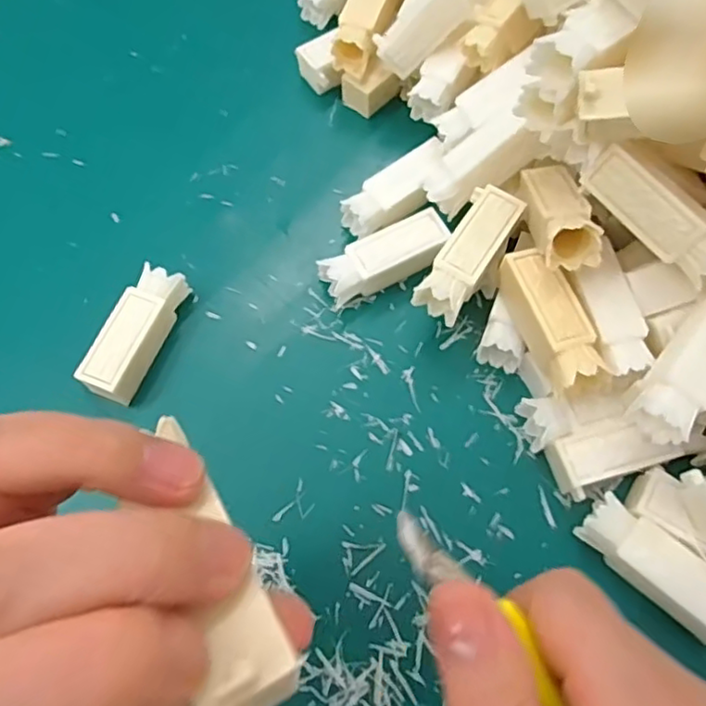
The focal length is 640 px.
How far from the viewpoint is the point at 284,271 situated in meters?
0.31

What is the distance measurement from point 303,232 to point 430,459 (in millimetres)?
127

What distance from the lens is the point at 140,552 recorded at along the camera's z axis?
0.11 m

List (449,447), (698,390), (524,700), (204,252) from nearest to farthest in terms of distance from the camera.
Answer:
1. (524,700)
2. (698,390)
3. (449,447)
4. (204,252)

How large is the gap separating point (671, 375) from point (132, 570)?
0.19 metres

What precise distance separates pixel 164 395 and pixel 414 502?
12.0 centimetres

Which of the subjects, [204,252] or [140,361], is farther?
[204,252]

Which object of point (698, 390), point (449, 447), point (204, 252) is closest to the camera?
point (698, 390)

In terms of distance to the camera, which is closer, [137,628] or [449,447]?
[137,628]

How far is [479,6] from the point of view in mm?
294

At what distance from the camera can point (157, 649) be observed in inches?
4.10

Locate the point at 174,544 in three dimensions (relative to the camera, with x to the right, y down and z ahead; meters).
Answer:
(-0.031, 0.033, 0.115)

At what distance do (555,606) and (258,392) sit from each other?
0.16m

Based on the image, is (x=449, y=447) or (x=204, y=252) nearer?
(x=449, y=447)

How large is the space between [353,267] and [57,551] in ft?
0.66

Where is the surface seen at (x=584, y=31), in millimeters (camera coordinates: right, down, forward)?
(85, -119, 230)

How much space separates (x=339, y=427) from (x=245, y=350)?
0.06 meters

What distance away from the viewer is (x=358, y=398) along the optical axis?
286mm

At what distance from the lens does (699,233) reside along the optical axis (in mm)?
234

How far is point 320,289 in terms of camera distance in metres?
0.30

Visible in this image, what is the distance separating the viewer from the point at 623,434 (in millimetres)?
260

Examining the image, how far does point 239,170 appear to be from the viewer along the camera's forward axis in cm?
33.2

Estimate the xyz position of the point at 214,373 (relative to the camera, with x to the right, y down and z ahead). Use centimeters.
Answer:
(-6.3, 0.9, 29.2)
